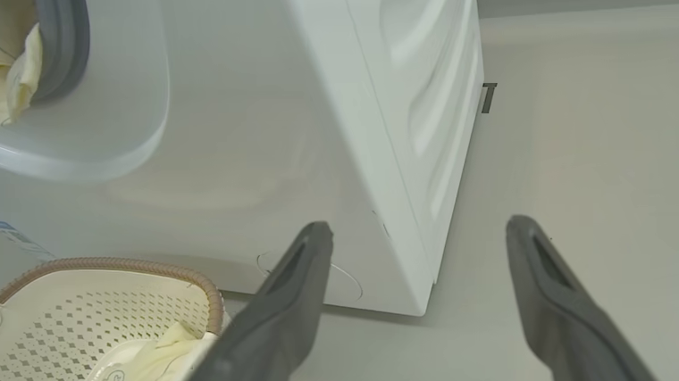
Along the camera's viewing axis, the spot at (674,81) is 22 in out.
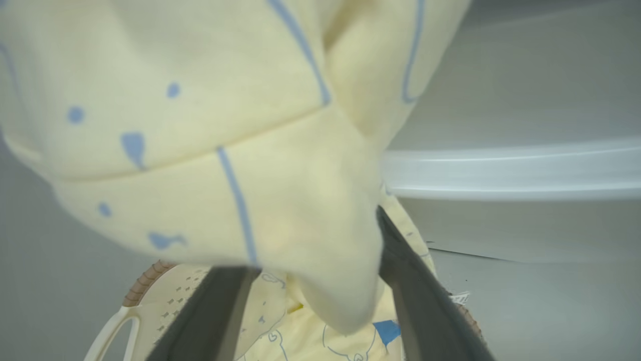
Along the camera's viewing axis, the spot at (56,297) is 12 in out.
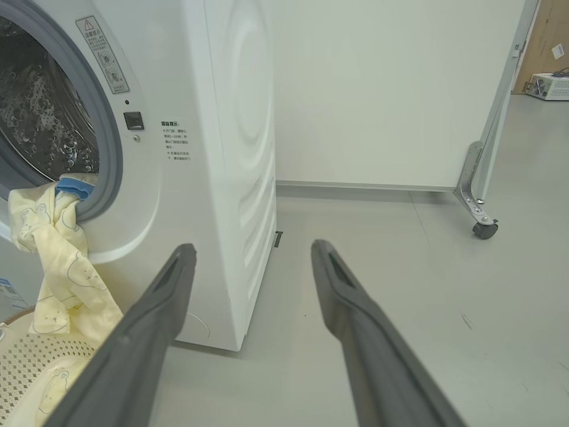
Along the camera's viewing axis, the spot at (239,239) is 19 in out.
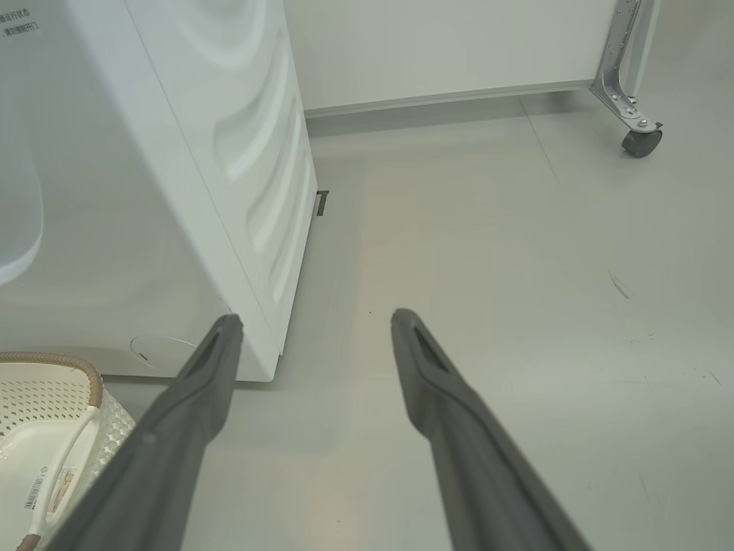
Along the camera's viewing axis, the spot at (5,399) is 17 in out.
